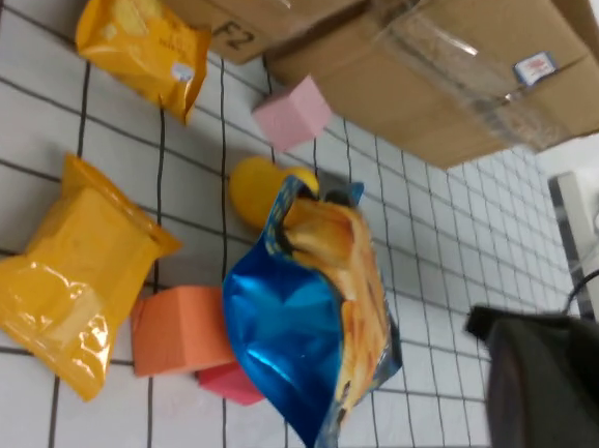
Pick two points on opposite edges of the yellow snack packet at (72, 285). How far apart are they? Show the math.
Physical span ≈ 7.6 cm
Endpoints: (25, 348), (134, 206)
Apparent span = √((134 − 25)² + (348 − 206)²) = 179 px
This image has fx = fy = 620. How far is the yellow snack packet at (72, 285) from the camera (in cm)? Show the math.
Depth = focal length × physical span / apparent span = 620 × 7.6 / 179 = 26.3 cm
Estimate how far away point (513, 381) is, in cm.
9.5
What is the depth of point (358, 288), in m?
0.307
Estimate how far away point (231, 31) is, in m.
0.385
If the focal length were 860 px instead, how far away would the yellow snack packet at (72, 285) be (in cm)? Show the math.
Depth = focal length × physical span / apparent span = 860 × 7.6 / 179 = 36.5 cm
